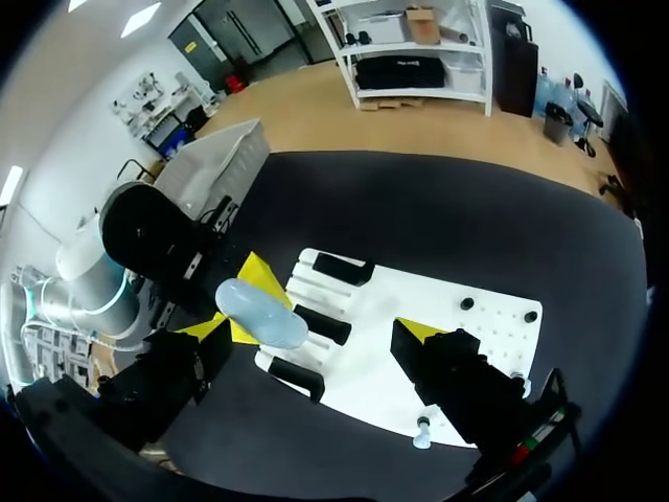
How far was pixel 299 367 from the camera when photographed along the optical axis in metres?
0.196

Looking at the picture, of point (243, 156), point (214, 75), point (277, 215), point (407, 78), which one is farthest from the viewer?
point (214, 75)

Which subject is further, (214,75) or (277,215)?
(214,75)

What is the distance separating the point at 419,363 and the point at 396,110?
6.195 ft

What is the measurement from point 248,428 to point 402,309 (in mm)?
238

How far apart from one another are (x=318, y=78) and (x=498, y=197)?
3.019 meters

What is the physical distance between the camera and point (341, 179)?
12.36 inches

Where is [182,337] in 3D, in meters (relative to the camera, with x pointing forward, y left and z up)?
(0.068, 0.053, -0.036)

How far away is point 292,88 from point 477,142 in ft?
8.069

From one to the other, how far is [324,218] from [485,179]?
0.230 meters

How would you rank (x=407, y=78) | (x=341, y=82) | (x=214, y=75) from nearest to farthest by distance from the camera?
(x=407, y=78), (x=341, y=82), (x=214, y=75)

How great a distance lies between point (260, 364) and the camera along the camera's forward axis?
0.228 metres

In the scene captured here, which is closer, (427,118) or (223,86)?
(427,118)

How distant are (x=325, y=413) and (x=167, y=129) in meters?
4.356

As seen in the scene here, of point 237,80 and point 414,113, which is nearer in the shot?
point 414,113

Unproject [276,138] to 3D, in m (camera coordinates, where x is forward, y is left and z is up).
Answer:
(1.892, 0.409, 0.993)

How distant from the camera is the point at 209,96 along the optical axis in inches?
134.24

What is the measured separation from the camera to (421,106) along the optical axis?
139.8cm

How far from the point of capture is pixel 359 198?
0.286 m

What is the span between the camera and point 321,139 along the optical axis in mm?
1621

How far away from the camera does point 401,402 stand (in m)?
0.158

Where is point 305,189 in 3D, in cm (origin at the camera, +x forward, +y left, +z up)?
(33.2, 2.2, 8.3)

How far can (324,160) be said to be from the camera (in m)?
0.348
